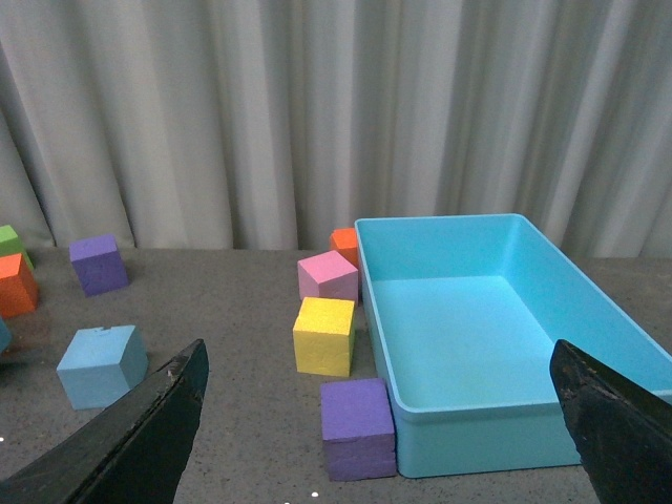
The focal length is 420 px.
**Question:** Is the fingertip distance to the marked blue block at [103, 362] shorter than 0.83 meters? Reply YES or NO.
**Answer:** YES.

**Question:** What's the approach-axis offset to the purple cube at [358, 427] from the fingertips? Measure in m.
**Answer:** About 0.147 meters.

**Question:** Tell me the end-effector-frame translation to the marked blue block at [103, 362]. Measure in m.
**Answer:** Left: 0.235 meters; down: 0.220 meters; forward: 0.220 meters.

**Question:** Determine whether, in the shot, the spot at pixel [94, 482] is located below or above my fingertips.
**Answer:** Below.

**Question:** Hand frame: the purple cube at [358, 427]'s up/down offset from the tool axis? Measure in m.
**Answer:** Down: 0.218 meters.

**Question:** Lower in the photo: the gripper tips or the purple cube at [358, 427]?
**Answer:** The purple cube at [358, 427].

